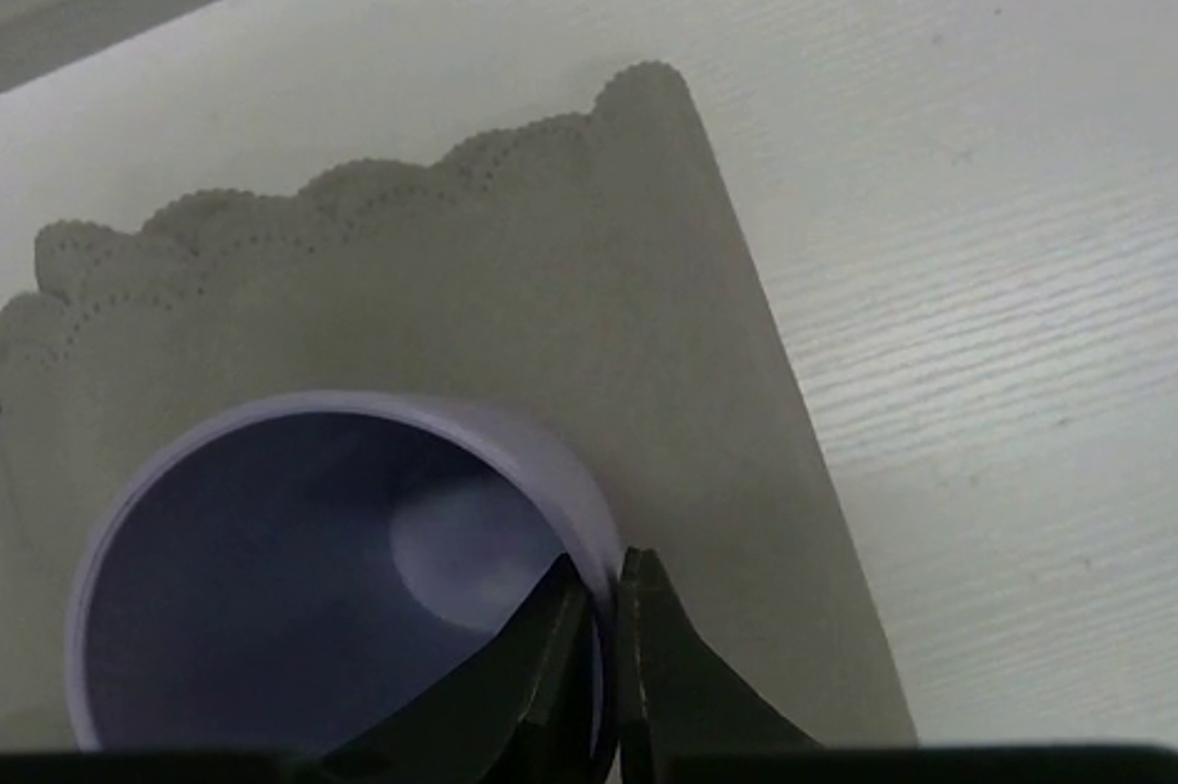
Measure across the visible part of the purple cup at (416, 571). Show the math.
True size ≈ 7.4 cm
Endpoints: (78, 571), (618, 571)
Size in pixels = 618 - 78 = 540 px
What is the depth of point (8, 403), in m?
0.266
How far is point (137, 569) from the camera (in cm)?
13.9
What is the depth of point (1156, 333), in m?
0.246
